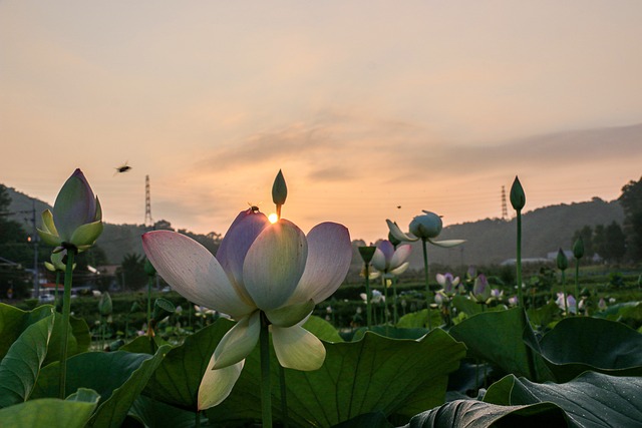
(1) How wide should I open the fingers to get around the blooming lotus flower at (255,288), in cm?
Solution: Approx. 18.1 centimeters
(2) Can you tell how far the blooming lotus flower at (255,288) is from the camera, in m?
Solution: Approx. 0.987 meters
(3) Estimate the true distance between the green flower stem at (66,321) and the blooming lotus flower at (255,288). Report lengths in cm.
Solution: Approx. 26.2 centimeters
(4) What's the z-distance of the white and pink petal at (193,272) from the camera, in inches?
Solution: Approx. 39.5 inches
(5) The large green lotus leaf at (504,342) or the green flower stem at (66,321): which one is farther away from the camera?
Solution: The large green lotus leaf
